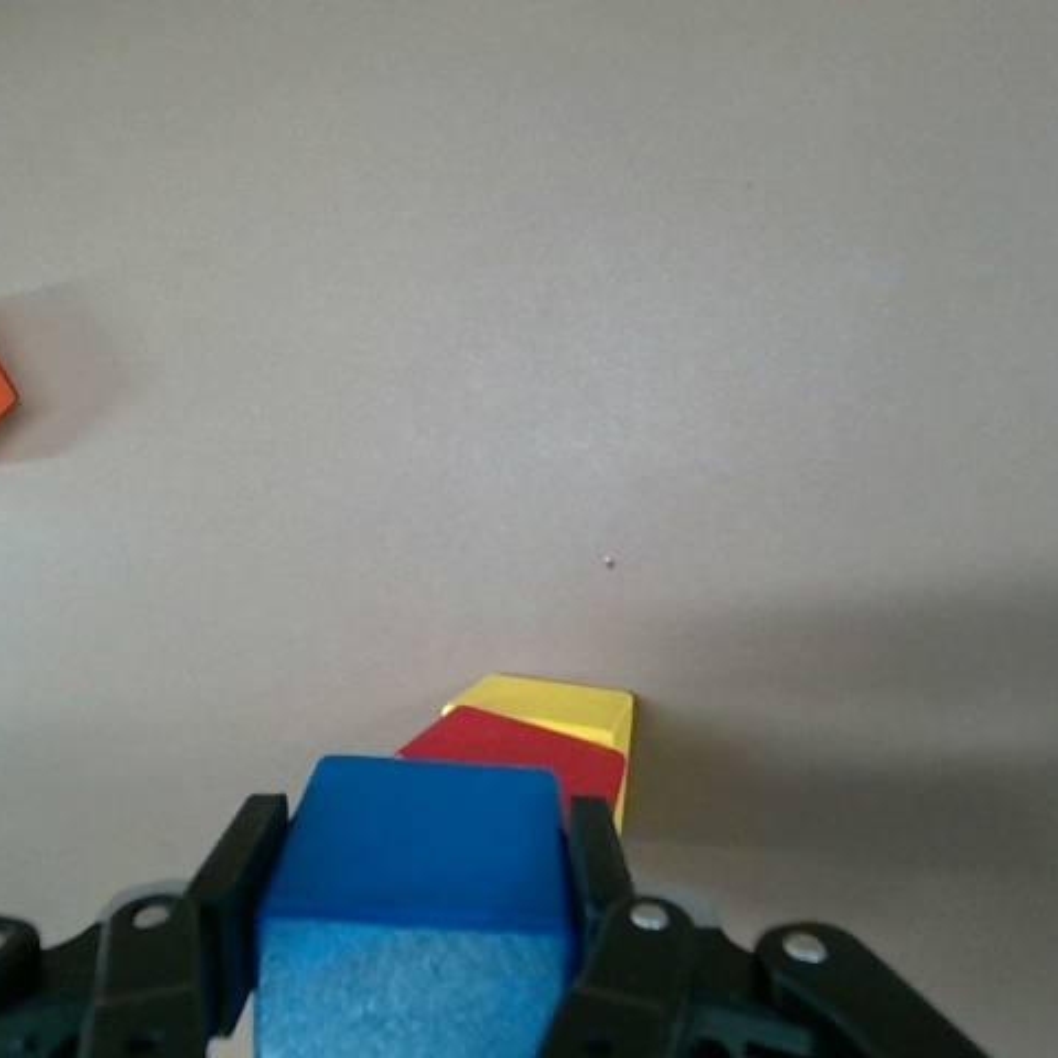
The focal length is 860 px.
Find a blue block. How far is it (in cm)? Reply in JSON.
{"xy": [417, 935], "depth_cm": 12.2}
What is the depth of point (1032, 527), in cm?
24.2
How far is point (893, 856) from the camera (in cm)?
25.5
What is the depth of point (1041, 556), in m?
0.241
